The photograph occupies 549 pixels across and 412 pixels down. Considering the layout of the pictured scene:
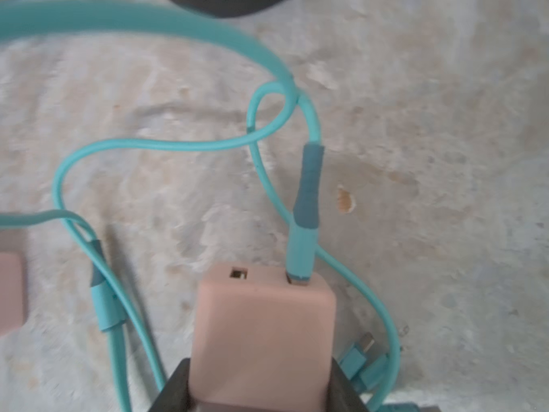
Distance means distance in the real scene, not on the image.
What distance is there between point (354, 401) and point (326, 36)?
0.13 metres

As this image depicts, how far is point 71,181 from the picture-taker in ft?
0.46

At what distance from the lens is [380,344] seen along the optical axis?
11.3 centimetres

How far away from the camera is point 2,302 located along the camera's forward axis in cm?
13.2

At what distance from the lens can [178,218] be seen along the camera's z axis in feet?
0.43

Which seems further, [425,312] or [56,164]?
[56,164]

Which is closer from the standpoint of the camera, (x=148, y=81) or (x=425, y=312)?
(x=425, y=312)

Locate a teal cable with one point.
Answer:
(304,191)

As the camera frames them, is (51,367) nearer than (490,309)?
No

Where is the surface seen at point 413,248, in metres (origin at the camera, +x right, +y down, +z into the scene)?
(0.055, 0.016, 0.113)

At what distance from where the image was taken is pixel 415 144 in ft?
0.38

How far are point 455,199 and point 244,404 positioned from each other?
0.337ft

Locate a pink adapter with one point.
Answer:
(263,334)

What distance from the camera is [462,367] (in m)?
0.11

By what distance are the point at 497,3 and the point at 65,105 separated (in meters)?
0.20

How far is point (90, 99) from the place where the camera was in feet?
0.46

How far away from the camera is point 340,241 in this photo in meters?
0.12

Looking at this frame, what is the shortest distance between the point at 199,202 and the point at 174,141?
0.03 meters

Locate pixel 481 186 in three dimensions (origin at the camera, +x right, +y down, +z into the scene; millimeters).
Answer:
(79, -7, 111)
